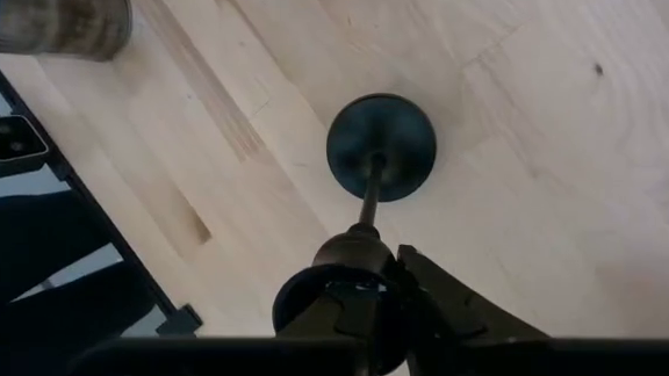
Operator: What's the distance from my viewpoint to the spot at (338, 210)?
Robot: 0.279m
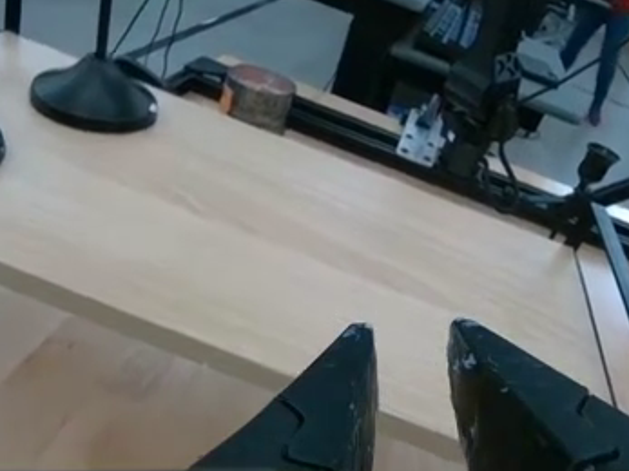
Operator: What's the distance from my viewpoint to the spot at (359, 386)?
Robot: 0.078m
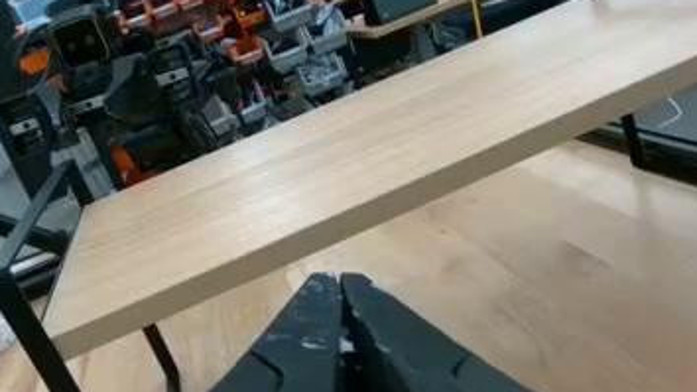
Operator: What's the distance from my viewpoint to the spot at (249, 391)?
Robot: 0.065m
